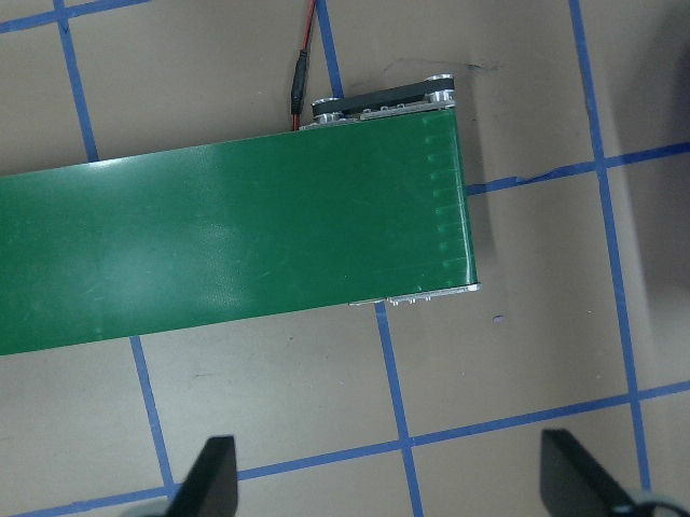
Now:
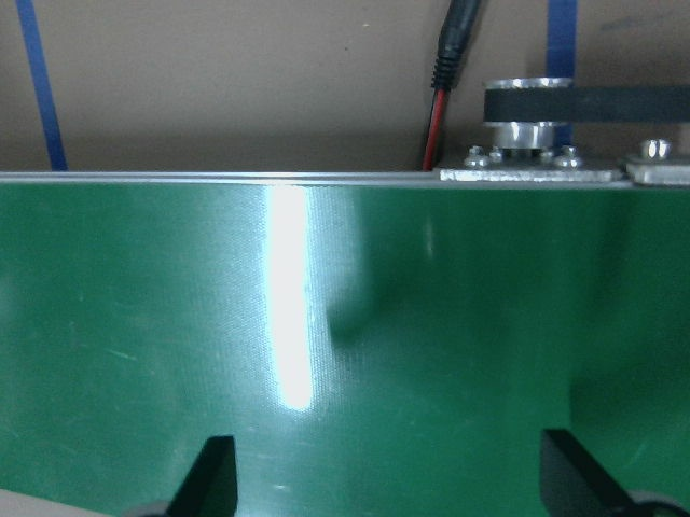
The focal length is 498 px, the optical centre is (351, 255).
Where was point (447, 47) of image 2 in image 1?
[295, 97]
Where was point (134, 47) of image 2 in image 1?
[145, 114]
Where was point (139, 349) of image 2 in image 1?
[182, 232]
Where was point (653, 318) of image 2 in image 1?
[380, 164]
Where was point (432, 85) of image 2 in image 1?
[291, 113]
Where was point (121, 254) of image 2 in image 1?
[171, 187]
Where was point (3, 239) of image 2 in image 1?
[107, 192]
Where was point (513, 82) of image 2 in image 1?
[321, 100]
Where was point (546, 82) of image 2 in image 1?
[333, 99]
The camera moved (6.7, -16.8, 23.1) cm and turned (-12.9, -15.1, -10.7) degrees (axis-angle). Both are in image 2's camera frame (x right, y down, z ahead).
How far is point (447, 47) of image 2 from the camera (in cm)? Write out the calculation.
In image 1: (295, 97)
Lens distortion: small
Corrected for the turn = (295, 97) rotated by (12.9, 15.1, 10.7) degrees = (474, -38)
Shift in y = -38 - 47 = -85 px
Pixels from centre = -38 - 255 = -293 px
Depth = (focal length · move down - pixels from centre · move ahead) / shift = (498 · (-16.8) - (-293) · 23.1) / (-85) = (-8366.4 - (-6768.3)) / (-85) = -1598.1 / (-85) = 18.8 cm
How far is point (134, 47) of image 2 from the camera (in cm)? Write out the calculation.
In image 1: (145, 114)
Lens distortion: small
Corrected for the turn = (145, 114) rotated by (12.9, 15.1, 10.7) degrees = (314, -29)
Shift in x = 314 - 134 = 180 px
Pixels from centre = 314 - 351 = -37 px
Depth = (focal length · move right - pixels from centre · move ahead) / shift = (498 · 6.7 - (-37) · 23.1) / 180 = (3336.6 - (-854.7)) / 180 = 4191.3 / 180 = 23.3 cm
